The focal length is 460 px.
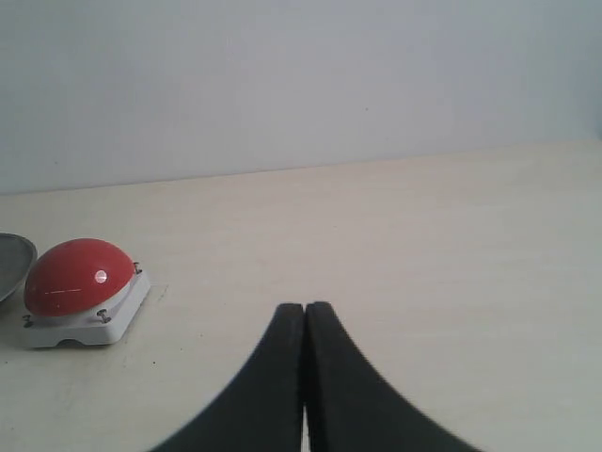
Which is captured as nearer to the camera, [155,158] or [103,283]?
[103,283]

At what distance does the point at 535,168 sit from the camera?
614mm

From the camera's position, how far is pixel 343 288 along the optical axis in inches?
17.20

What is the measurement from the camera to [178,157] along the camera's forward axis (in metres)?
0.677

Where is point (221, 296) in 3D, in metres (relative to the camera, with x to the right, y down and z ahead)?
(-0.074, 0.084, 0.444)

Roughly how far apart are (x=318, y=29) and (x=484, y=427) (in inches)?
18.68

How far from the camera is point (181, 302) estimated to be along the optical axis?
44.2 centimetres

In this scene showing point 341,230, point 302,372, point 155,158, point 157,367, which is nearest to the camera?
point 302,372

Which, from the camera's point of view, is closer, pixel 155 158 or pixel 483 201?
pixel 483 201

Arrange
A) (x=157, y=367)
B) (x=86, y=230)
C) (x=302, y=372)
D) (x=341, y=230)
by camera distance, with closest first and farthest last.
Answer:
(x=302, y=372)
(x=157, y=367)
(x=341, y=230)
(x=86, y=230)

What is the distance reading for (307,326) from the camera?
0.102 metres

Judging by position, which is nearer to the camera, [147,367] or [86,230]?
[147,367]

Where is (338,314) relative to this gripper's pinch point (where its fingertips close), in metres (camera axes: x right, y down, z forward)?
(0.033, 0.060, 0.285)

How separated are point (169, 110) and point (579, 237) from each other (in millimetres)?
517

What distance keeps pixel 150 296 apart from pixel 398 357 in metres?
0.243

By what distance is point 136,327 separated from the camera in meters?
0.417

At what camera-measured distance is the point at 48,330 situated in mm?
390

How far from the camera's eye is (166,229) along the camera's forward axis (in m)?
0.566

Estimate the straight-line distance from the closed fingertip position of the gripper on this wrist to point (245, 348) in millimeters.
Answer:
278

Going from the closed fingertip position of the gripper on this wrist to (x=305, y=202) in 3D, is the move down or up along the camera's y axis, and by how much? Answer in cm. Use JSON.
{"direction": "up", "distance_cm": 4.0}

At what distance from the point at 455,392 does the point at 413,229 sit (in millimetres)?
215

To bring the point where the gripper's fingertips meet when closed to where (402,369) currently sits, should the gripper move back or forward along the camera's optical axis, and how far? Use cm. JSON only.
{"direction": "forward", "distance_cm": 22.8}

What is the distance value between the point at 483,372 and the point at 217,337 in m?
0.211

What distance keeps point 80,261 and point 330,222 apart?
26.9 cm

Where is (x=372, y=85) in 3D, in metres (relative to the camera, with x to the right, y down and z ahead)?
(0.098, -0.165, 0.626)

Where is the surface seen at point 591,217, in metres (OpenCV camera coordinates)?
(0.314, 0.010, 0.503)

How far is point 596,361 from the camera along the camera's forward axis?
338mm
